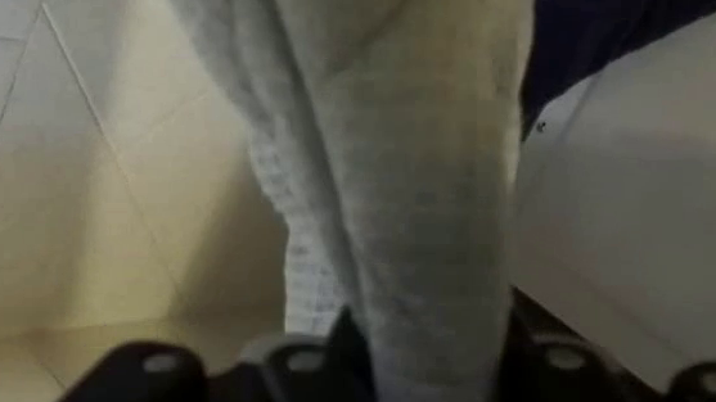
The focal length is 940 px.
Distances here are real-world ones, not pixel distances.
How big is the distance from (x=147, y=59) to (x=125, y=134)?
0.044m

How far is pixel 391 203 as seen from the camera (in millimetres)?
117

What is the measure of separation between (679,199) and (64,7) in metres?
0.490

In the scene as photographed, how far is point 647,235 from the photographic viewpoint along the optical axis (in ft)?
2.460

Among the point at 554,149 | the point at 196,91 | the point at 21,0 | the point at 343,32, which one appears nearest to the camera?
the point at 343,32

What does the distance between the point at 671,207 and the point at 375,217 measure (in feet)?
2.165

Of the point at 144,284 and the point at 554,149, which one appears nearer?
the point at 144,284

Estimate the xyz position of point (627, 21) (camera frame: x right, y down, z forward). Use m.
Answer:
(0.165, -0.112, 0.616)

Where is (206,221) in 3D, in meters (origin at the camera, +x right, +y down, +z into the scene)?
(-0.096, 0.013, 0.588)

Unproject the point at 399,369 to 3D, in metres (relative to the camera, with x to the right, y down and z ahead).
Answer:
(0.005, 0.022, 0.124)

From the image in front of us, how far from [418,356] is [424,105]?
33 mm

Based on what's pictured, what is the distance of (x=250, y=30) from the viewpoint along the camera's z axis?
4.56 inches

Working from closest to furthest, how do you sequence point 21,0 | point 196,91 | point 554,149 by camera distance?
point 21,0 < point 196,91 < point 554,149

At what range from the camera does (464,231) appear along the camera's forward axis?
12.0 centimetres

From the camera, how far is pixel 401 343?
0.122 metres

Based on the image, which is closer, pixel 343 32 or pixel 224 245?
pixel 343 32

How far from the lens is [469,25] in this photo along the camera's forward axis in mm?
117

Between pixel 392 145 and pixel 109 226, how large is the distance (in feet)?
1.430

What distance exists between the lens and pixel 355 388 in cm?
12.0

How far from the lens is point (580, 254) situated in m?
0.784

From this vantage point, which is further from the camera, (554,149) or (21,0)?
(554,149)

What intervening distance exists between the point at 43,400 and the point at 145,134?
0.154 metres

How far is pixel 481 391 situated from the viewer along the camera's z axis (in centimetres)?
12.7
